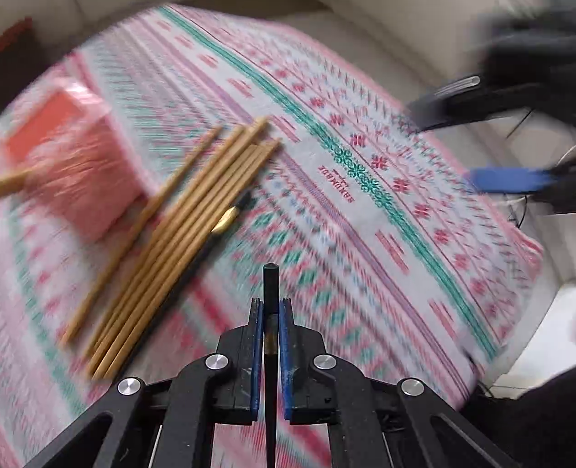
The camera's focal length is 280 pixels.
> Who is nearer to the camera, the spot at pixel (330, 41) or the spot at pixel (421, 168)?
the spot at pixel (421, 168)
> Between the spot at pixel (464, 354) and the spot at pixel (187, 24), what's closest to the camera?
the spot at pixel (464, 354)
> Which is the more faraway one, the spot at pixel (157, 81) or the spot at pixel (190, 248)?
the spot at pixel (157, 81)
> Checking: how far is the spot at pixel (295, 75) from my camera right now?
0.244 metres
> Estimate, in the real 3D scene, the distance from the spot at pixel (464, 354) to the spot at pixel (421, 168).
0.154 metres
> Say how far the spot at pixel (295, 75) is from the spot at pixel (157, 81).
0.140 metres
